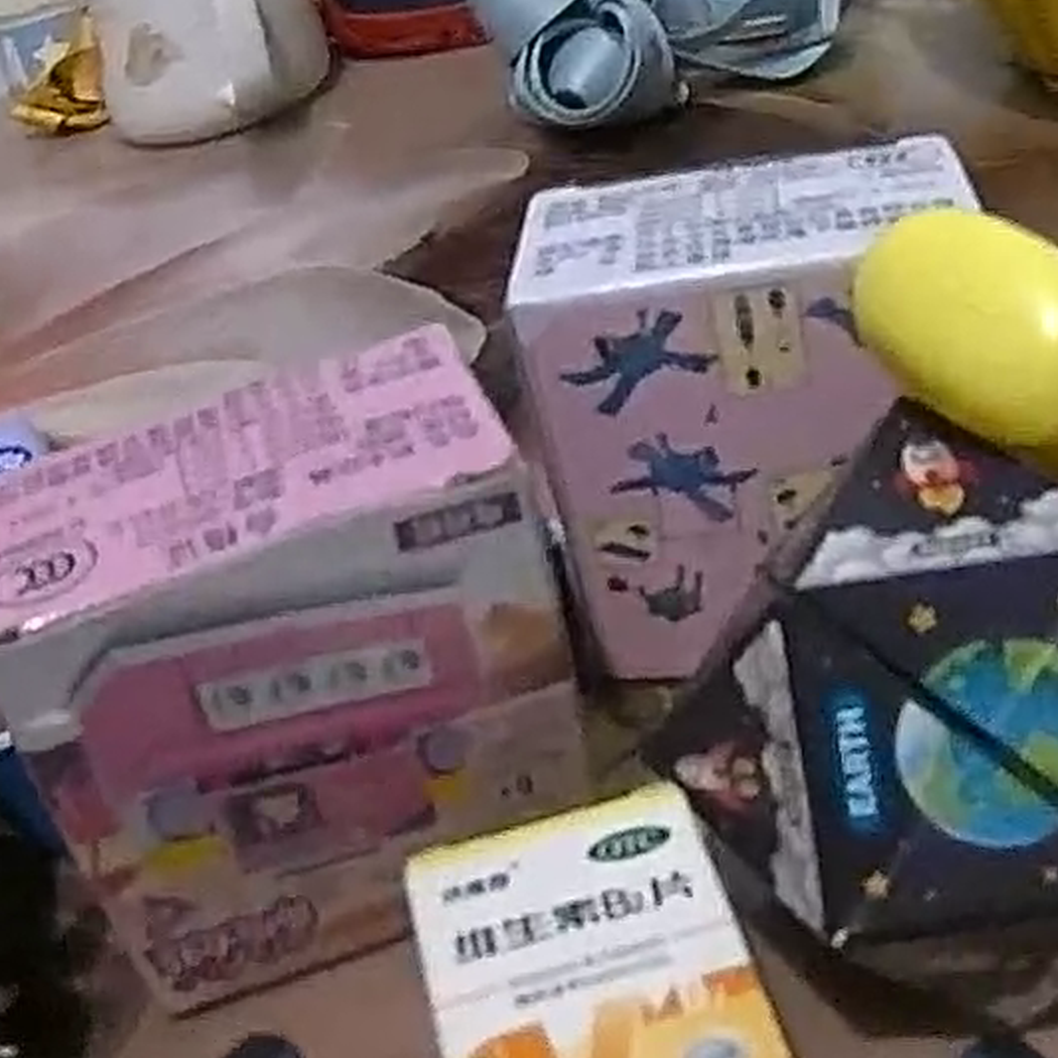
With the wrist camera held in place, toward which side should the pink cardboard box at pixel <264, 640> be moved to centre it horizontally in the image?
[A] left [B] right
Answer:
[B]
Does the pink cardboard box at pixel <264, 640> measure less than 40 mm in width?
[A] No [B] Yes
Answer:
[A]
